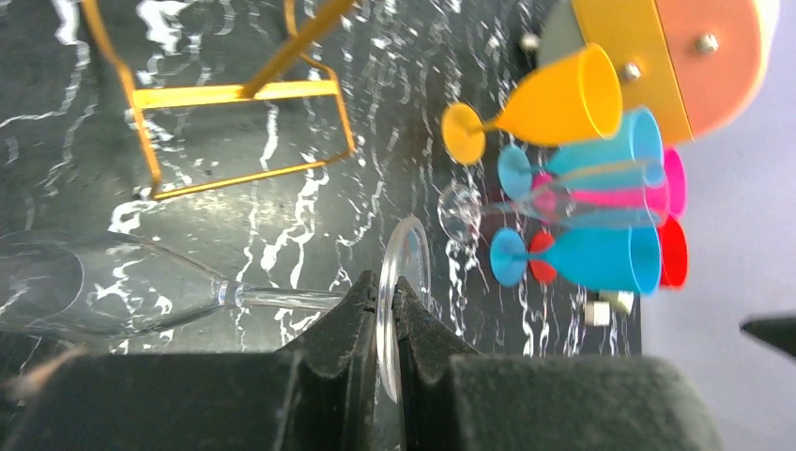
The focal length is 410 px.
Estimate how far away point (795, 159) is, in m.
0.666
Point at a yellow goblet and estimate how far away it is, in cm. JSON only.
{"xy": [562, 108], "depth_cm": 35.8}
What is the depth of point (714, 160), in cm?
75.0
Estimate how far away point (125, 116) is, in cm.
27.9
